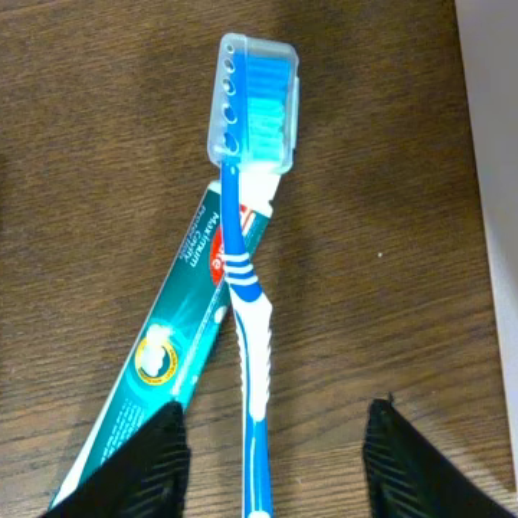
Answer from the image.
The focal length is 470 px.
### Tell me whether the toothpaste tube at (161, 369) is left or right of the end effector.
left

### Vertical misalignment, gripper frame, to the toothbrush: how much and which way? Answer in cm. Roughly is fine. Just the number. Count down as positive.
-6

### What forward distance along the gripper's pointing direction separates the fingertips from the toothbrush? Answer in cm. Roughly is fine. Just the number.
6

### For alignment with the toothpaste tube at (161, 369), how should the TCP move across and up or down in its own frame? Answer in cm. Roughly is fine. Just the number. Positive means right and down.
(-4, 2)

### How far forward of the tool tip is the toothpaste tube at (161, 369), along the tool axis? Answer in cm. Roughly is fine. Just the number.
4

